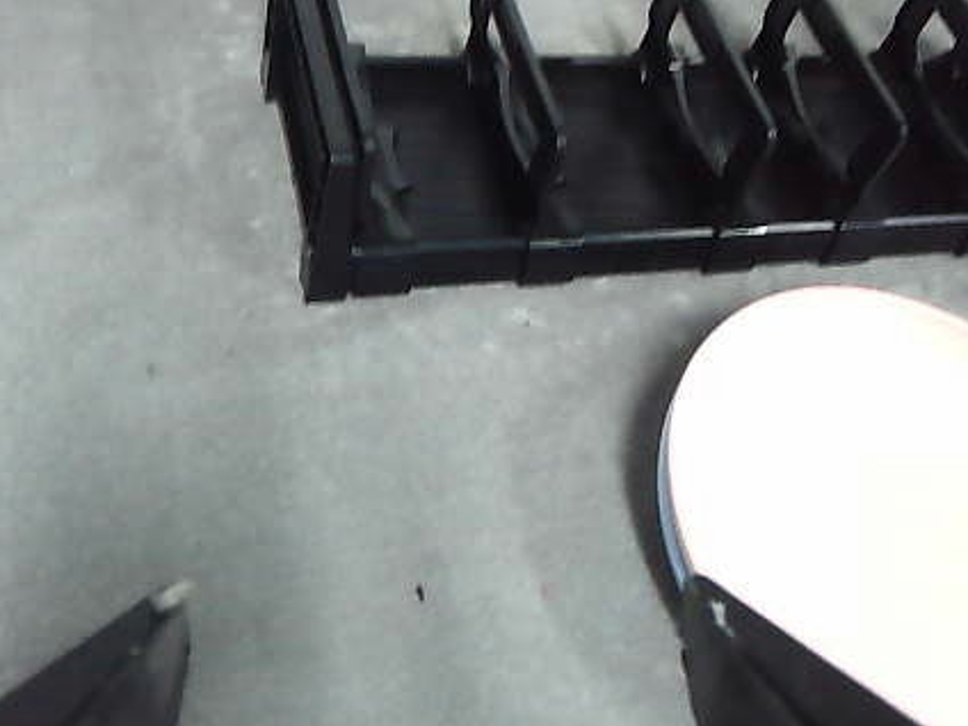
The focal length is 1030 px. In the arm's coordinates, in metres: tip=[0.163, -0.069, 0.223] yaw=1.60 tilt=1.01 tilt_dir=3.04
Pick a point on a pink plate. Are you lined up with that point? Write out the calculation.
Pink plate: at (880, 476)
Going straight down, the gripper lands: below the picture
Error right in the picture ≈ 0.213 m
Error up in the picture ≈ 0.157 m
Picture right, in the arm's axes = (cos(yaw), sin(yaw)) = (cos(1.60), sin(1.60)) = (-0.029, 1.000)
Picture up, in the arm's axes = (-sin(yaw), cos(yaw)) = (-1.000, -0.029)
Move = error right × picture right + error up × picture up = 0.213 × (-0.029, 1.000) + 0.157 × (-1.000, -0.029) = (-0.163, 0.208) m
Target = tip + move = (0.163, -0.069) + (-0.163, 0.208) = (0.000, 0.139) m
Length of the move = √((-0.163)² + 0.208²) = 0.264 m
Lined up (within 0.02 m)? 0.264 ≥ 0.02, so no
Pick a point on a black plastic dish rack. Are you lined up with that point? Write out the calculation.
Black plastic dish rack: at (482, 163)
Going straight down, the gripper lands: below the picture
Error right in the picture ≈ 0.055 m
Error up in the picture ≈ 0.285 m
Picture right, in the arm's axes = (cos(yaw), sin(yaw)) = (cos(1.60), sin(1.60)) = (-0.029, 1.000)
Picture up, in the arm's axes = (-sin(yaw), cos(yaw)) = (-1.000, -0.029)
Move = error right × picture right + error up × picture up = 0.055 × (-0.029, 1.000) + 0.285 × (-1.000, -0.029) = (-0.287, 0.047) m
Target = tip + move = (0.163, -0.069) + (-0.287, 0.047) = (-0.124, -0.022) m
Length of the move = √((-0.287)² + 0.047²) = 0.291 m
Lined up (within 0.02 m)? 0.291 ≥ 0.02, so no
